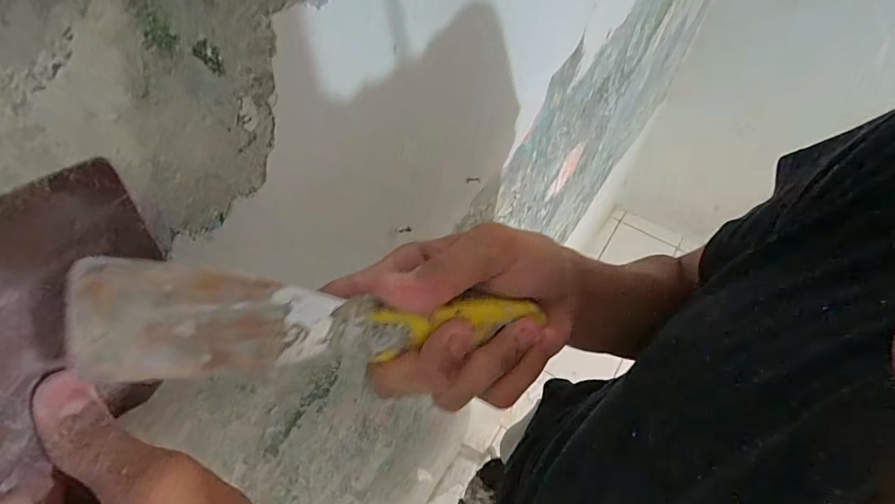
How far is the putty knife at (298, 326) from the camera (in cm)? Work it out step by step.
Edges: (63, 317), (545, 317)
Actual size across the view ≈ 19.8 cm
Size in pixels = 545 − 63 = 482 px
Focal length ≈ 460 px
Depth = focal length × actual size / size in pixels = 460 × 19.8 / 482 = 18.9 cm
